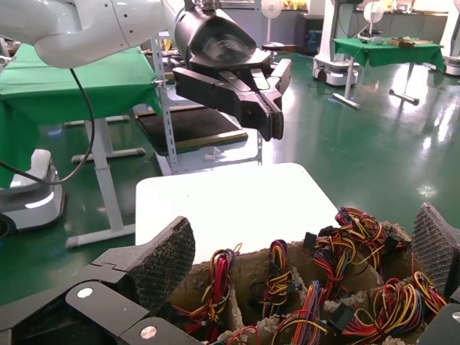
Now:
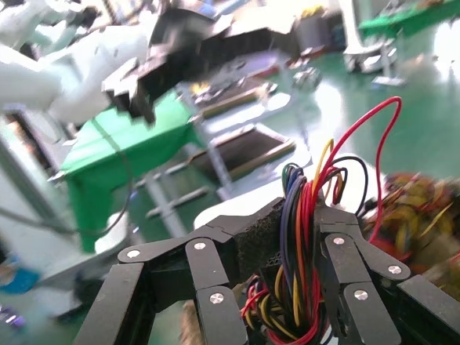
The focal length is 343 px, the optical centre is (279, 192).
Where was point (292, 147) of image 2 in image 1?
[244, 136]
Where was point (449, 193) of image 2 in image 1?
[386, 235]
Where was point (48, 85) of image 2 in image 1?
[41, 20]
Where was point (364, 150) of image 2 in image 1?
[307, 159]
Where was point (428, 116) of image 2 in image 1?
[370, 143]
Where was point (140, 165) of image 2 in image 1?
[86, 109]
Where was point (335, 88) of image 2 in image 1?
[295, 90]
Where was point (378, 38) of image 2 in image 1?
[347, 58]
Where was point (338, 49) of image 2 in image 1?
[308, 53]
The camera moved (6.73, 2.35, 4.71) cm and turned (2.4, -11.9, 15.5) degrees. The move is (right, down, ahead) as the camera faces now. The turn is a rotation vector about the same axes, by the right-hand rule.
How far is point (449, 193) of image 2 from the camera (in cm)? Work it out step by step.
Match in image 1: (386, 235)
Lens distortion: small
With the camera's turn undone = (386, 235) rotated by (-2.4, 11.9, -15.5) degrees = (482, 211)
Parallax in x = 482 − 449 = 33 px
Pixels from centre = 482 − 279 = 203 px
Depth = (focal length × move right − pixels from centre × move ahead) / parallax = (343 × 6.73 − 203 × 4.71) / 33 = (2308.39 − 956.13) / 33 = 1352.26 / 33 = 41.0 cm
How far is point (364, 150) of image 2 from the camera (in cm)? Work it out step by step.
Match in image 1: (307, 159)
Lens distortion: small
With the camera's turn undone = (307, 159) rotated by (-2.4, 11.9, -15.5) degrees = (371, 156)
Parallax in x = 371 − 364 = 7 px, too small to triangulate
Depth ≈ 251.2 cm
